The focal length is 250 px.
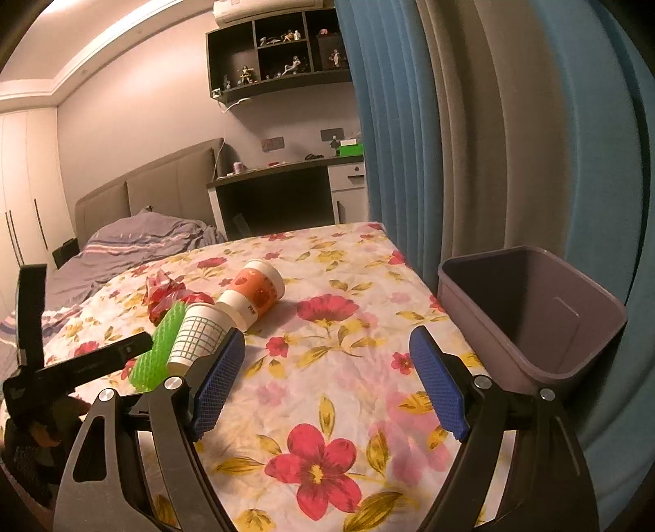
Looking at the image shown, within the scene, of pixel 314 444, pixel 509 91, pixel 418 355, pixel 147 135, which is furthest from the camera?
pixel 147 135

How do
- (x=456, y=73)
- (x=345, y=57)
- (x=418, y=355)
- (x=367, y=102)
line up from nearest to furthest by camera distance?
(x=418, y=355)
(x=456, y=73)
(x=367, y=102)
(x=345, y=57)

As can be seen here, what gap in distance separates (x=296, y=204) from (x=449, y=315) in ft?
4.77

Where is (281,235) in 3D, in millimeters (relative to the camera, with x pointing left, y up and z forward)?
(117, 85, 660)

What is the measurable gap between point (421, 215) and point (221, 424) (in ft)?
2.12

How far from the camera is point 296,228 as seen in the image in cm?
170.9

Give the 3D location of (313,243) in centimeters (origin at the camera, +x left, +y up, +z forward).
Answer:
(2.9, 5.5, 57.0)

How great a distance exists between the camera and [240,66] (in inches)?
54.64

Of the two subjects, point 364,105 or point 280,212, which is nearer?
point 364,105

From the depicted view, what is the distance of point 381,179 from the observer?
1072 mm

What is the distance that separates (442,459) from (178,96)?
2.46 m

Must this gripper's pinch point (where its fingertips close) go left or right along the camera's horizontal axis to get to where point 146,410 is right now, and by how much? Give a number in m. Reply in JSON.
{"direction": "left", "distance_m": 0.062}

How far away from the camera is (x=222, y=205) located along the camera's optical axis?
1439 mm

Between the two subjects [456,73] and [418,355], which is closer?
[418,355]

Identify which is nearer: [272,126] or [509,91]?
[509,91]

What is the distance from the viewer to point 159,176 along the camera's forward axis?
5.153 feet

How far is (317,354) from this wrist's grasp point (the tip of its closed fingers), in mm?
145

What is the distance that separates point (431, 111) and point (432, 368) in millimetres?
563

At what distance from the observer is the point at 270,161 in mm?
1836

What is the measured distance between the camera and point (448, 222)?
0.51 meters

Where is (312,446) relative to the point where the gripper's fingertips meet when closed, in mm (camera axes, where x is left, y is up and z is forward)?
(11, -105, 35)

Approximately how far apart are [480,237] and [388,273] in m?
0.22

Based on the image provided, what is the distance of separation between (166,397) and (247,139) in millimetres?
2060

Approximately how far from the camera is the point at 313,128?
1.75m

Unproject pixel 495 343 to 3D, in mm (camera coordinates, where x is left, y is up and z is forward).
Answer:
(-158, -70, 189)

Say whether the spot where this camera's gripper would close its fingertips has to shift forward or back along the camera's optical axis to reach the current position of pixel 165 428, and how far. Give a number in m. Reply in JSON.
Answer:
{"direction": "back", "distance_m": 0.079}

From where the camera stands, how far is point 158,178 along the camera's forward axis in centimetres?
157.2
